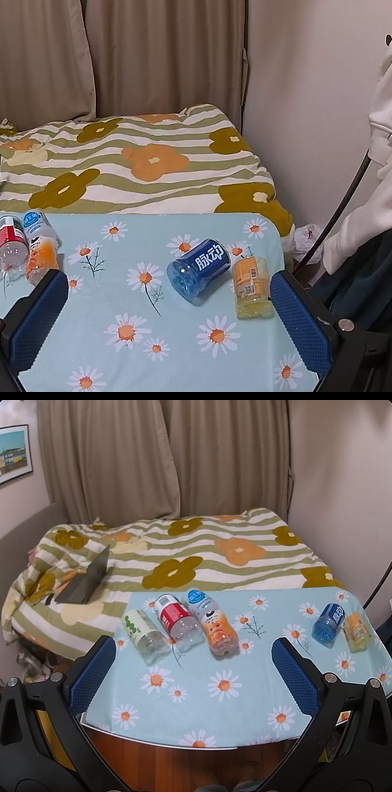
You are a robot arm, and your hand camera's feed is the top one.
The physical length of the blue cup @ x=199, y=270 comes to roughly 10 cm.
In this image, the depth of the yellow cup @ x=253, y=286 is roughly 32 cm.
